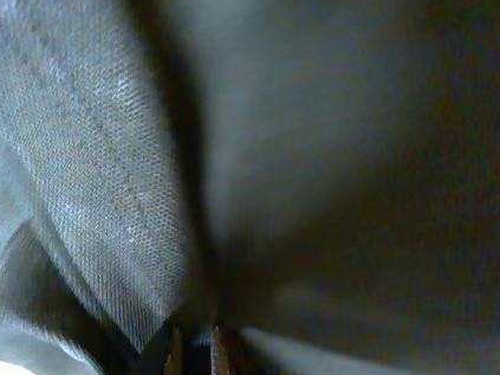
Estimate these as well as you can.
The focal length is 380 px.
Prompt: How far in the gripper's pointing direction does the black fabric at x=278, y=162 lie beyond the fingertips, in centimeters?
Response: Around 1.6 centimeters.

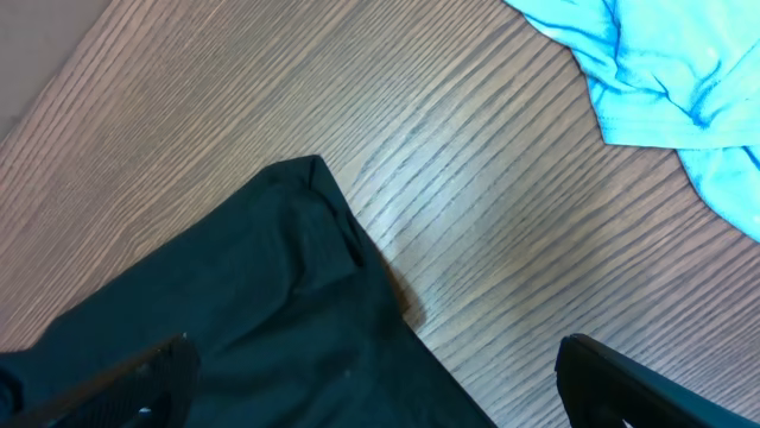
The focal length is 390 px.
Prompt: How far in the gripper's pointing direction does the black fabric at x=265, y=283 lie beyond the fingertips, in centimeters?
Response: Around 17.1 centimeters.

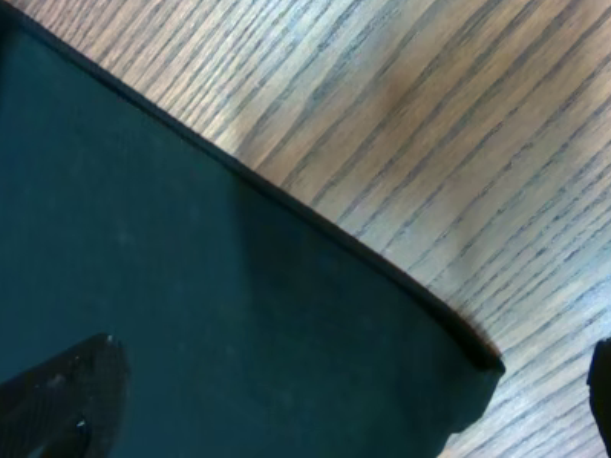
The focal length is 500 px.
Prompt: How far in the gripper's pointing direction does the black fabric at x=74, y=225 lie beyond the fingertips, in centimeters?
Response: Around 9.1 centimeters.

